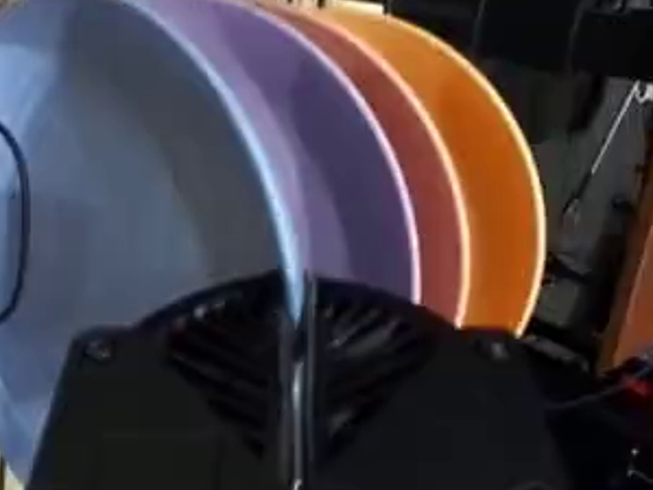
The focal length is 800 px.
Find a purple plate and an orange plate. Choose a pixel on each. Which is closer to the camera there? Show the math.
Purple plate: at (304, 103), depth ≈ 23.0 cm
Orange plate: at (492, 162), depth ≈ 30.1 cm
Compare the depths: 23.0 < 30.1
Closer: purple plate
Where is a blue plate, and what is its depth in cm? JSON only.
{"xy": [162, 180], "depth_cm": 22.6}
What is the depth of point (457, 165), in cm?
30.7
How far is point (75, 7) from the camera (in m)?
0.219
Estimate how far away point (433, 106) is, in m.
0.303
